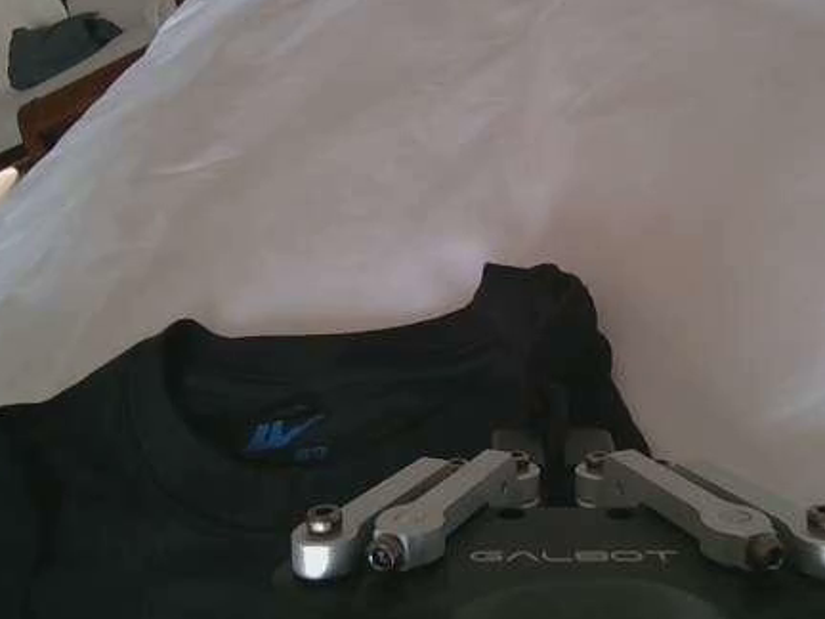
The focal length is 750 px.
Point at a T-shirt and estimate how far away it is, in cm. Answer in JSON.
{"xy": [88, 579], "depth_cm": 26.9}
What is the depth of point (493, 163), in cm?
36.5
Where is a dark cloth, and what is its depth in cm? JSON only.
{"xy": [42, 54], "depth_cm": 310.0}
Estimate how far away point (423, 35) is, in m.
0.56
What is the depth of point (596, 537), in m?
0.13
